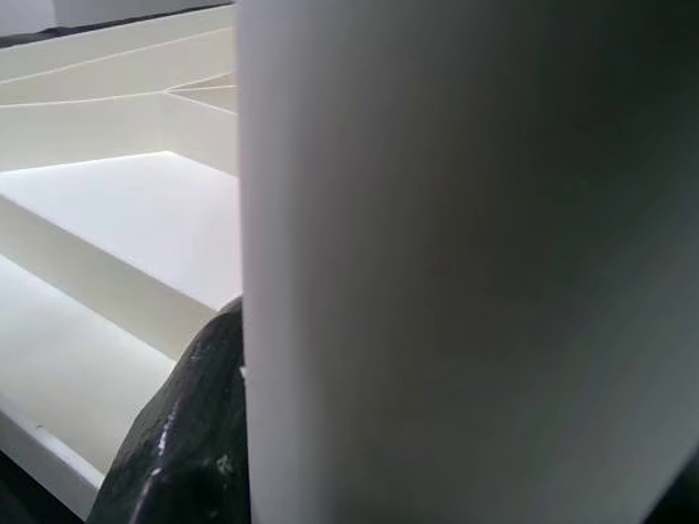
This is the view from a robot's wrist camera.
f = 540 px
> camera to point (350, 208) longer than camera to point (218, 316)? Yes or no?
No
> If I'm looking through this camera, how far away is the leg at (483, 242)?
Roughly 4.7 cm
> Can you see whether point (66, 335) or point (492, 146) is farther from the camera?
Point (66, 335)
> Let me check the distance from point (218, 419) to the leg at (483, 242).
Roughly 3.7 cm
